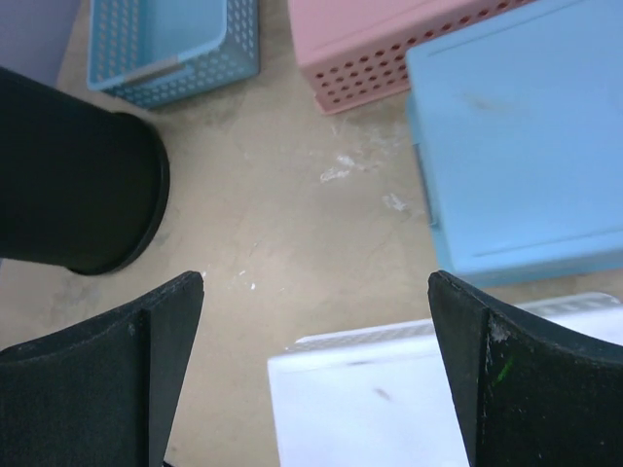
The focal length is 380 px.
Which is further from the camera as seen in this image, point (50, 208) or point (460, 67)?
point (50, 208)

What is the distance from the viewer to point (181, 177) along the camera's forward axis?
1.641 ft

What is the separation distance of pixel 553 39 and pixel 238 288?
1.221 ft

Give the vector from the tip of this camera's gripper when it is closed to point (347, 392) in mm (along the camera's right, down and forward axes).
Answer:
(24, 103, 144)

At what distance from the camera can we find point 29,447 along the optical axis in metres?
0.065

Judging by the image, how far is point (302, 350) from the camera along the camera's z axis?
32.8 cm

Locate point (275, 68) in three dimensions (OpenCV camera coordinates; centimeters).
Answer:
(-5.1, -20.8, 46.5)

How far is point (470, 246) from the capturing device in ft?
0.899

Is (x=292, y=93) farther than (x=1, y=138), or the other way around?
(x=292, y=93)

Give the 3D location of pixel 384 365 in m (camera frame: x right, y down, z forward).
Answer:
(0.050, 0.095, 0.286)

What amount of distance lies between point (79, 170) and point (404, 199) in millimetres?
354

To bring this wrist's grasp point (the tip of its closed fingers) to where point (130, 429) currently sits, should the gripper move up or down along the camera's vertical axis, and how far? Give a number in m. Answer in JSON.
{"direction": "down", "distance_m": 0.031}

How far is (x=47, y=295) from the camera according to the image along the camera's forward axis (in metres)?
0.573

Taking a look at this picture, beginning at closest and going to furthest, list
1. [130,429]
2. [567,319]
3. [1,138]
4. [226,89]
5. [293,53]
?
[130,429] < [567,319] < [1,138] < [293,53] < [226,89]

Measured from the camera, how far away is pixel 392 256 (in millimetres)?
379

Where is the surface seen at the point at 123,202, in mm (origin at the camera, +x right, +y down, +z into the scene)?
(-239, -44, 465)

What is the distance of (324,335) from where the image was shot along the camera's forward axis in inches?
15.57

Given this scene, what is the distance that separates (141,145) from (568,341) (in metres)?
0.527

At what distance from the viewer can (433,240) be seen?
364 mm

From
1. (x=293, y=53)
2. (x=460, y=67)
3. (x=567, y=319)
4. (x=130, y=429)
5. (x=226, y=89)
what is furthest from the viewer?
(x=226, y=89)

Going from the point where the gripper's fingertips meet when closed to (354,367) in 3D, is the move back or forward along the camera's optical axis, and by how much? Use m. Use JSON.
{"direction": "forward", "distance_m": 0.144}

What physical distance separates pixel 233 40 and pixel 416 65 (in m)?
0.213

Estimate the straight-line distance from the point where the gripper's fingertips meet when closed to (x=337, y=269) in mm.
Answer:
252

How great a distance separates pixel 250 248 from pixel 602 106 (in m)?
0.344

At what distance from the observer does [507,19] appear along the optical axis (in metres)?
0.285

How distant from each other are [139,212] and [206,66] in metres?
0.198

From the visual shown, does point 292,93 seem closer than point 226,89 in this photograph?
Yes
